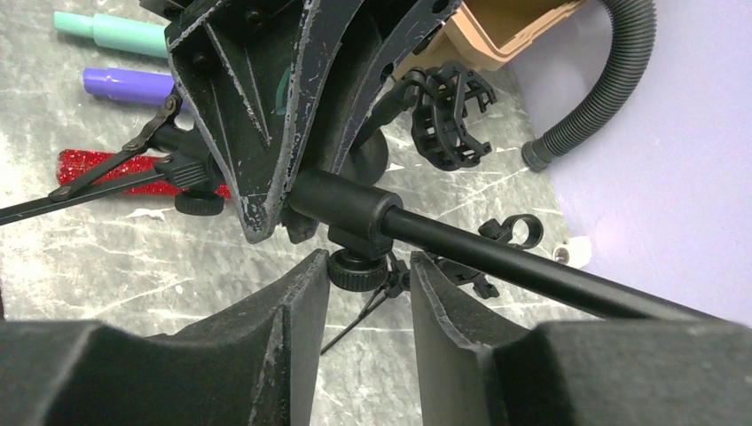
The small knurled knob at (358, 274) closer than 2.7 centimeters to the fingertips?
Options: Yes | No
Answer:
Yes
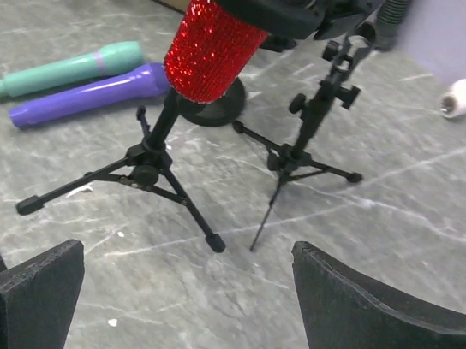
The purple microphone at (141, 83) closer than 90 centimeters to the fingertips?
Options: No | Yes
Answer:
Yes
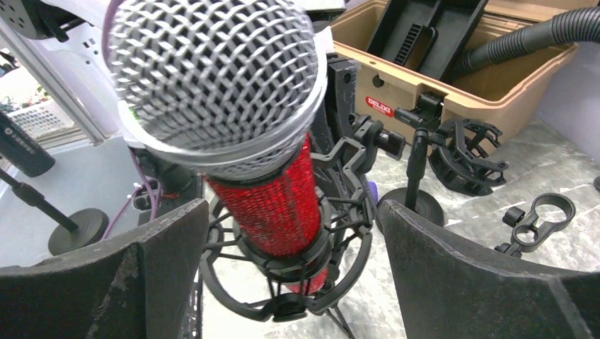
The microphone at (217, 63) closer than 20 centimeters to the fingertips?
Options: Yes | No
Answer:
Yes
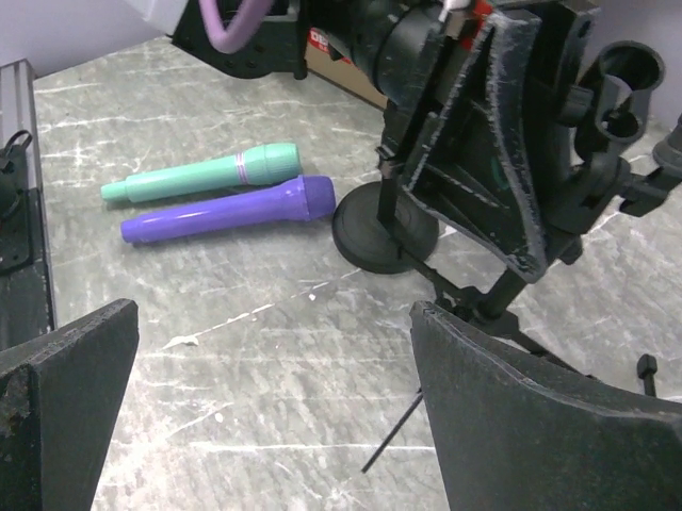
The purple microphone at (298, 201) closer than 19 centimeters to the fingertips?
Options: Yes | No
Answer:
No
